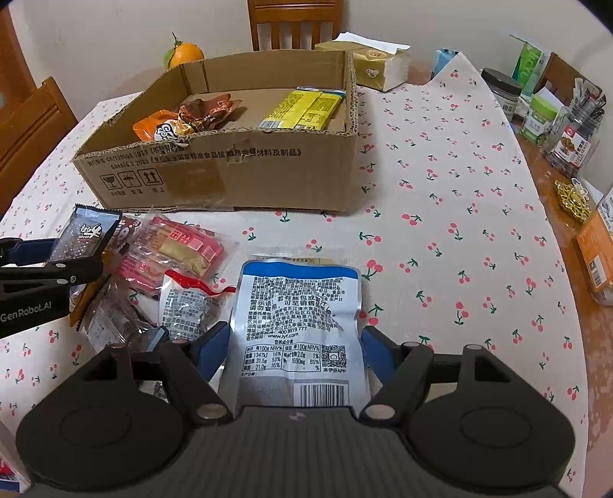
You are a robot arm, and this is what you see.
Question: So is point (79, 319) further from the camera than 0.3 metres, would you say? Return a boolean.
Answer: False

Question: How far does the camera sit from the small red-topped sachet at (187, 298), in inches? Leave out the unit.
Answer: 6.7

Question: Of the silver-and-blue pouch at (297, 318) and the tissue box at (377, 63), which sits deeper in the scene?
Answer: tissue box

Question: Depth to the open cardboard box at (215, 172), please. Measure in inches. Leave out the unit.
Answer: 7.9

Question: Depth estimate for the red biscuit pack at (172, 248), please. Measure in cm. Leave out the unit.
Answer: 19.6

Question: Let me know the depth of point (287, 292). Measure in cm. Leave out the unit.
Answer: 14.8

